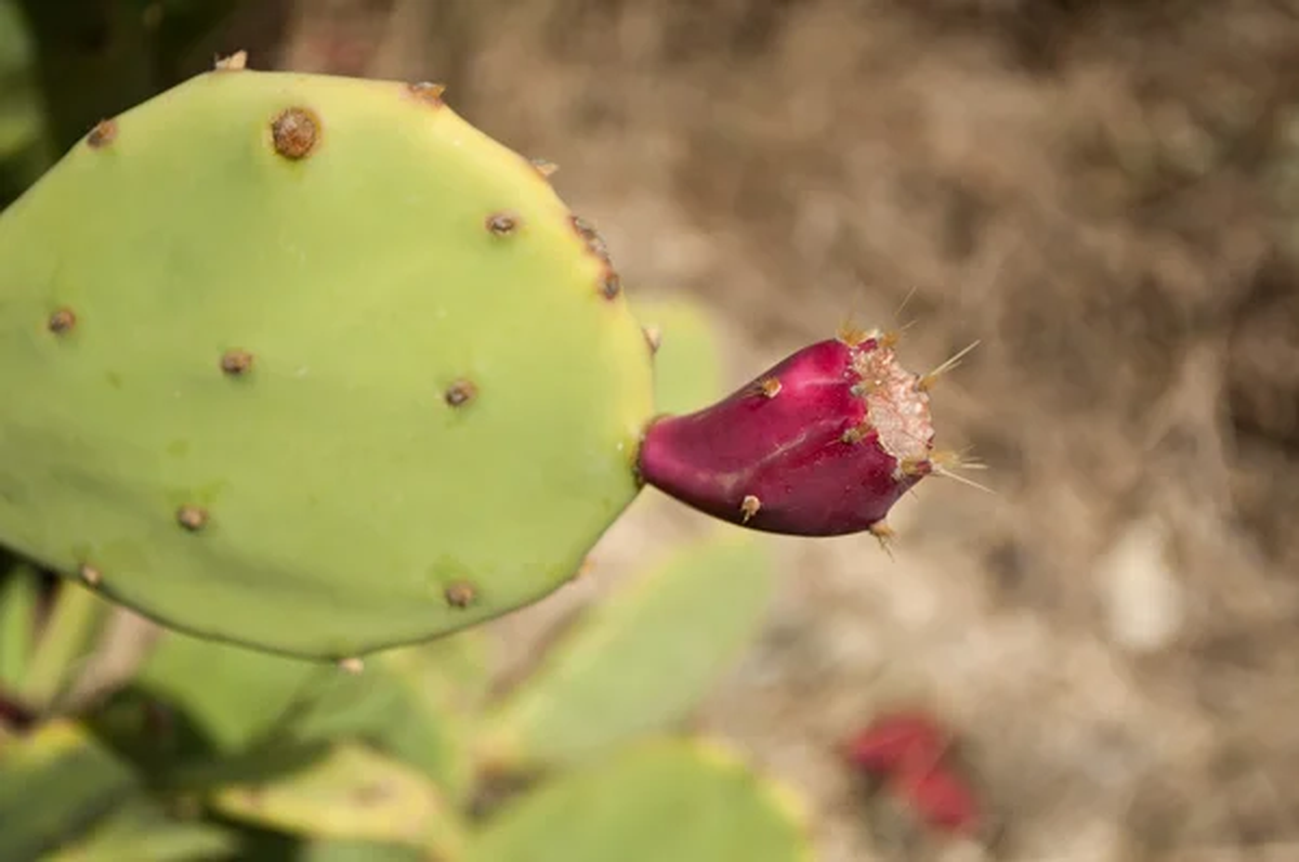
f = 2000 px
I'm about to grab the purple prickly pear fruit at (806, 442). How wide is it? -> I'd say 1.2 in.
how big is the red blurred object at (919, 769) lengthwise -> It comes to about 2.0 in.
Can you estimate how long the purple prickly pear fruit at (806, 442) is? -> About 1.9 in.
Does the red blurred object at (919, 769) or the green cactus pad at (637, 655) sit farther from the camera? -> It would be the red blurred object.
